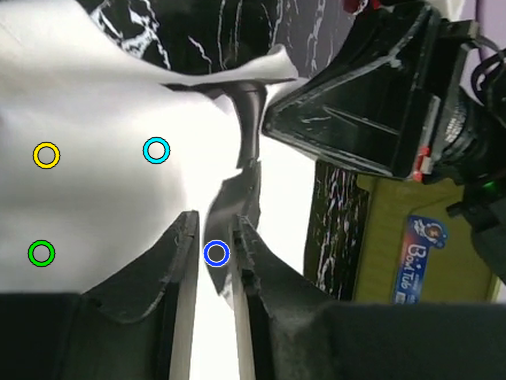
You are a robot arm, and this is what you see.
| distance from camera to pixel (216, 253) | 185mm. |
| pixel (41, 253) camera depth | 111mm. |
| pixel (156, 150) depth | 132mm. |
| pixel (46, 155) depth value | 104mm. |
